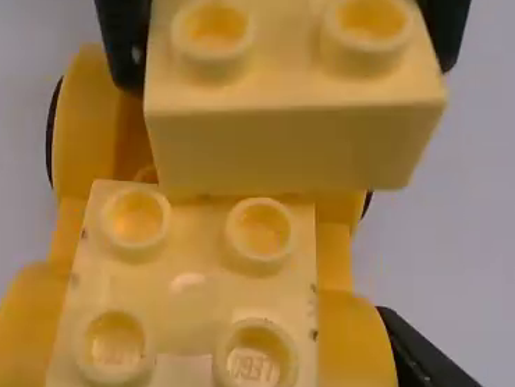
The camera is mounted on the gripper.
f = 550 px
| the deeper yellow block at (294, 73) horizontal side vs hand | right |
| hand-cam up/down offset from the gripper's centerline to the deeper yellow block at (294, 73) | up 53 mm |
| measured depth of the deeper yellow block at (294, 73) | 62 mm |
